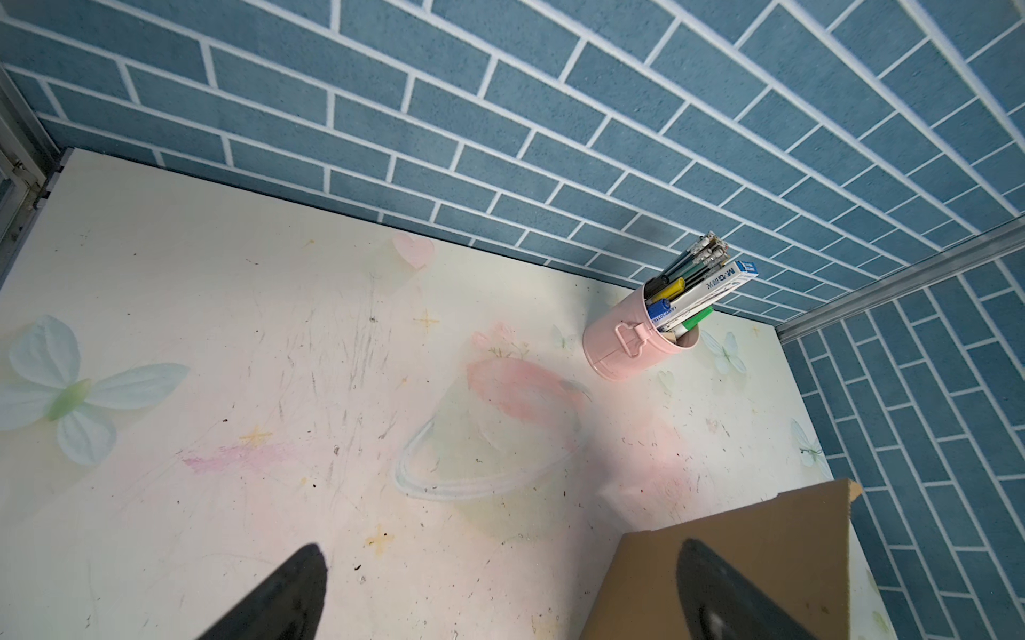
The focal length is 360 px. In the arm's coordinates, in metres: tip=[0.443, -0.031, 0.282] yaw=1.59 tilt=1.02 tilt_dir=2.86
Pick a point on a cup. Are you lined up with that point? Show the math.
Cup: pixel (626, 343)
Going straight down, the gripper lands at: (354, 555)
Gap right in the picture ≈ 0.281 m
Gap up in the picture ≈ 0.220 m
Picture right, in the arm's axes = (cos(yaw), sin(yaw)) = (cos(1.59), sin(1.59)) = (-0.019, 1.000)
Picture up, in the arm's axes = (-sin(yaw), cos(yaw)) = (-1.000, -0.019)
Move = gap right · picture right + gap up · picture up = 0.281 · (-0.019, 1.000) + 0.220 · (-1.000, -0.019) = (-0.225, 0.277) m
Target = tip + move = (0.443, -0.031) + (-0.225, 0.277) = (0.218, 0.246) m
Distance to move = √((-0.225)² + 0.277²) = 0.357 m
Lined up (within 0.02 m)? 0.357 ≥ 0.02, so no
